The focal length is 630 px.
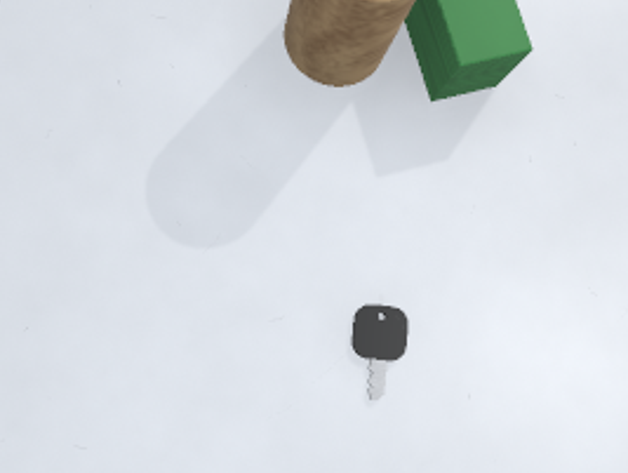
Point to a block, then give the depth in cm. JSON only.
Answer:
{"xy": [466, 20], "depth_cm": 30.6}

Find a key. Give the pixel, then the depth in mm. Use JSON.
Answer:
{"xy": [379, 342], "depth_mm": 295}

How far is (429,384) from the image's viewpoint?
11.74 inches

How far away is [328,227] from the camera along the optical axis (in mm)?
308

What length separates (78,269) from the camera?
0.920 ft

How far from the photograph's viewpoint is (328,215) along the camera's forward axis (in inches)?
12.18

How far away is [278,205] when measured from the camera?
12.04 inches

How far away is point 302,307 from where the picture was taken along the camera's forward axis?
0.296m
